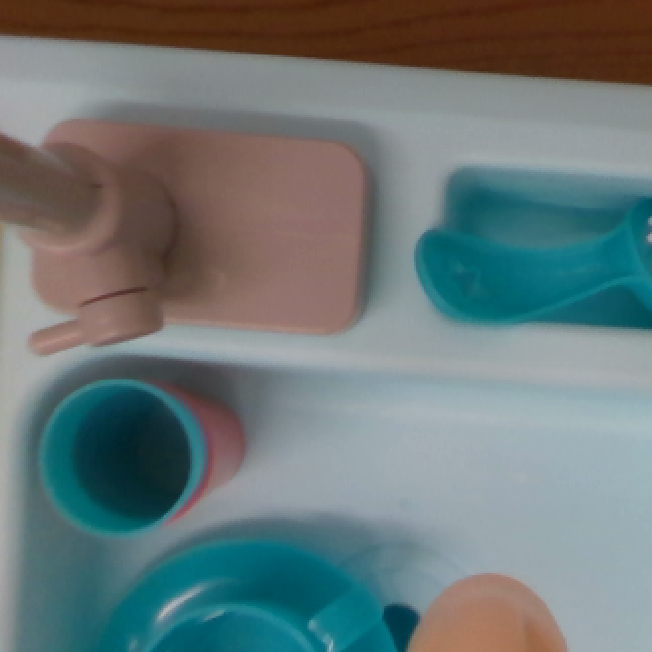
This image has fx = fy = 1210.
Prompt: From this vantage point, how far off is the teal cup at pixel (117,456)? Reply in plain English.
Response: The teal cup at pixel (117,456) has a depth from the camera of 35.8 centimetres.

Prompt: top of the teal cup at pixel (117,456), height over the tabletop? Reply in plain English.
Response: The top of the teal cup at pixel (117,456) is 10.8 centimetres above the tabletop.

